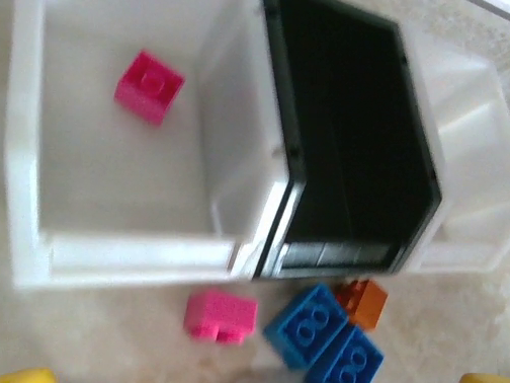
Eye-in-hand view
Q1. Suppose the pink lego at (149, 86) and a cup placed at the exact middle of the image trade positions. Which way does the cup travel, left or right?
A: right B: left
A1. B

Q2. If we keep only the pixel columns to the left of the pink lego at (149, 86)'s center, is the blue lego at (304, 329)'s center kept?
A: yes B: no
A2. B

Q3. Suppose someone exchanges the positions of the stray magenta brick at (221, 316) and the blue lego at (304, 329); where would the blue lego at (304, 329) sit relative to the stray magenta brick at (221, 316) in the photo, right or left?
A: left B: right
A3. A

